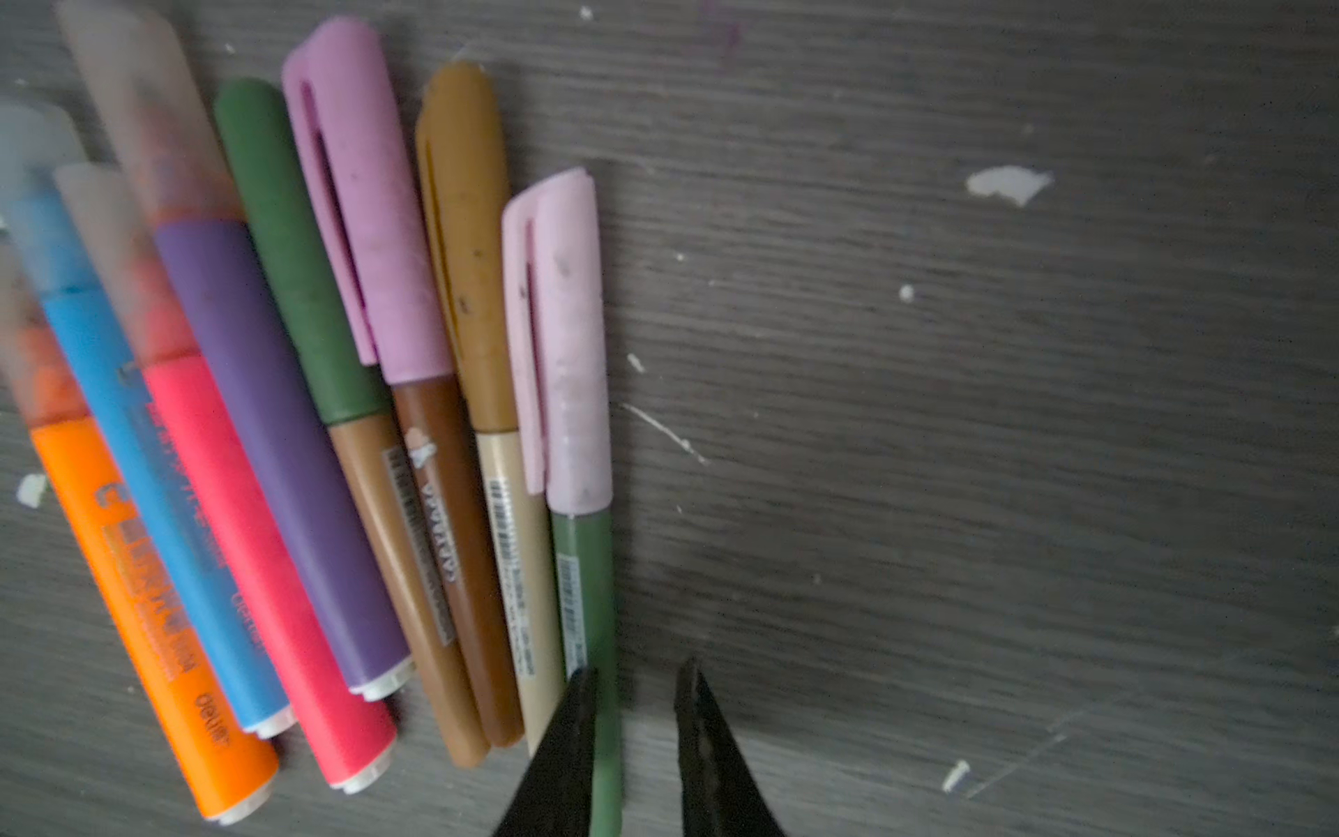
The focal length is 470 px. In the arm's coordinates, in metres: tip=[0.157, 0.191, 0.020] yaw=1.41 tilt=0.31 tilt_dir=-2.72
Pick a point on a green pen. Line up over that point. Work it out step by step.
Green pen: pixel (589, 578)
Spot straight below the gripper: (648, 643)
Gap right in the image ≈ -0.010 m
Gap up in the image ≈ 0.020 m
Image right, in the arm's axes = (cos(yaw), sin(yaw)) = (cos(1.41), sin(1.41)) = (0.160, 0.987)
Image up, in the arm's axes = (-sin(yaw), cos(yaw)) = (-0.987, 0.160)
Move = gap right × image right + gap up × image up = -0.010 × (0.160, 0.987) + 0.020 × (-0.987, 0.160) = (-0.021, -0.007) m
New position = tip + move = (0.157, 0.191) + (-0.021, -0.007) = (0.136, 0.184) m
Length of the move = √((-0.021)² + (-0.007)²) = 0.022 m
Lined up before the move (within 0.02 m)? 0.022 ≥ 0.02, so no
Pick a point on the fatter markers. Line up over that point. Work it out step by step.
Fatter markers: pixel (277, 407)
Spot straight below the gripper: (648, 643)
Gap right in the image ≈ -0.073 m
Gap up in the image ≈ 0.052 m
Image right, in the arm's axes = (cos(yaw), sin(yaw)) = (cos(1.41), sin(1.41)) = (0.160, 0.987)
Image up, in the arm's axes = (-sin(yaw), cos(yaw)) = (-0.987, 0.160)
Move = gap right × image right + gap up × image up = -0.073 × (0.160, 0.987) + 0.052 × (-0.987, 0.160) = (-0.063, -0.064) m
New position = tip + move = (0.157, 0.191) + (-0.063, -0.064) = (0.094, 0.127) m
Length of the move = √((-0.063)² + (-0.064)²) = 0.090 m
Lined up before the move (within 0.02 m)? 0.090 ≥ 0.02, so no
